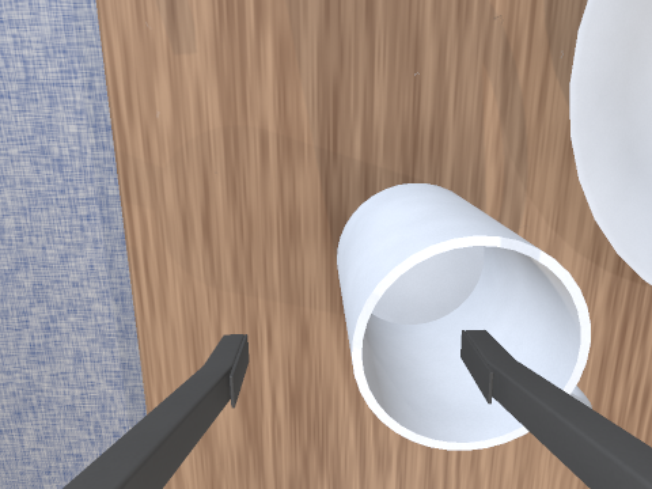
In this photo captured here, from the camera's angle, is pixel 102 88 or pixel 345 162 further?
pixel 102 88

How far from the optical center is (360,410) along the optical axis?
0.849ft

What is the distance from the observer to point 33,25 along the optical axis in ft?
3.258

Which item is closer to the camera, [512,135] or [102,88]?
[512,135]

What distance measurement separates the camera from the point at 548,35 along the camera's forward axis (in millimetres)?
209

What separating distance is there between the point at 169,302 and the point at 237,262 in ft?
0.129

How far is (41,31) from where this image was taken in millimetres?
997

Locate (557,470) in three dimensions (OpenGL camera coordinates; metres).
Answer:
(0.127, -0.124, -0.273)

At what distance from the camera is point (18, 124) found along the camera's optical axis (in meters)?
1.047

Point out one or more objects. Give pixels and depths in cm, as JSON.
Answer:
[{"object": "mug", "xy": [446, 304], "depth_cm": 23.9}]

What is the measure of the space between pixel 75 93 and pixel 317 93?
39.64 inches

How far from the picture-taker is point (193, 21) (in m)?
0.203

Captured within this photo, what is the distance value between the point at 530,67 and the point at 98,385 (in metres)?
1.288

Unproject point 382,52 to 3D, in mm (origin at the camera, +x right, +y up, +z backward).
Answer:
(24, 81, -209)

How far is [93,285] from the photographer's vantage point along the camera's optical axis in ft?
3.792

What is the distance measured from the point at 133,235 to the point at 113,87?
0.216ft

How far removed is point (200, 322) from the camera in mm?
242
